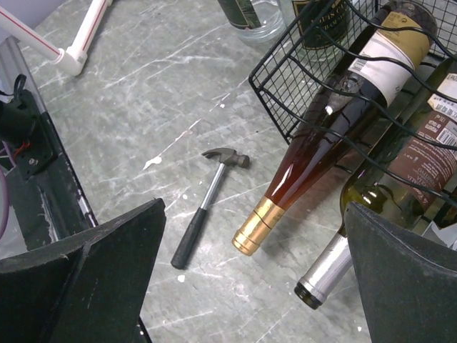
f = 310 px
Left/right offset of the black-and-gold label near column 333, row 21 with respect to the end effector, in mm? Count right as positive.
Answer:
86
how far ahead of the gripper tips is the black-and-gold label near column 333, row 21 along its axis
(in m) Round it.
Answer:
0.29
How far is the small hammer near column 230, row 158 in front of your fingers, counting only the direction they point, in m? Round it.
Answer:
0.19
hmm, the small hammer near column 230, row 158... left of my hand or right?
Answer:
left
